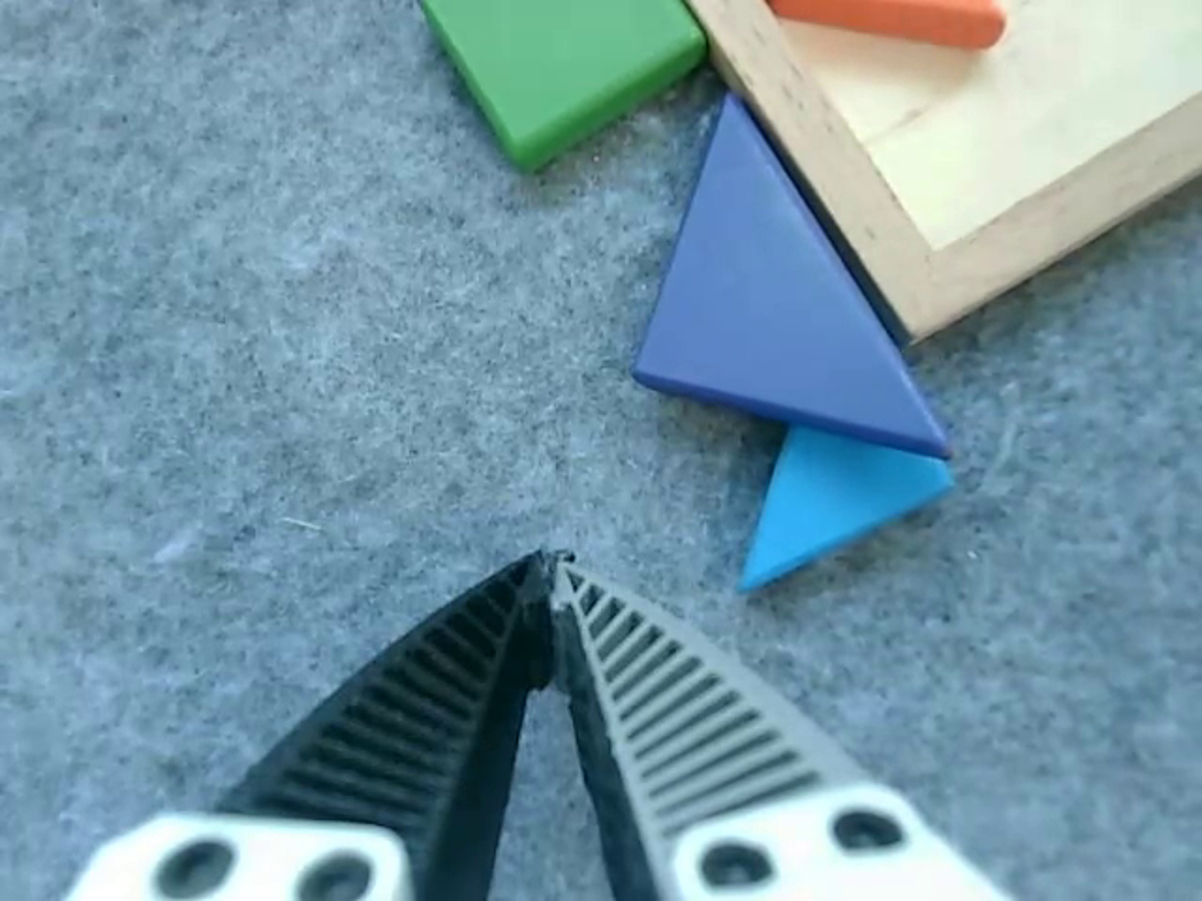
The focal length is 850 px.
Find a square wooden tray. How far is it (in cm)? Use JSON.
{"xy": [962, 167], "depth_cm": 12.9}
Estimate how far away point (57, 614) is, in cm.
14.9
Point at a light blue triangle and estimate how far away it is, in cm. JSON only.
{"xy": [836, 487], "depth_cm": 12.1}
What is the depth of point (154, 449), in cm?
14.9
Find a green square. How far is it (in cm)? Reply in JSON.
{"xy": [553, 70], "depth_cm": 13.4}
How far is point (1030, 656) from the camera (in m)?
0.124
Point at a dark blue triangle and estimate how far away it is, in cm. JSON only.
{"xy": [765, 327], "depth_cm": 12.1}
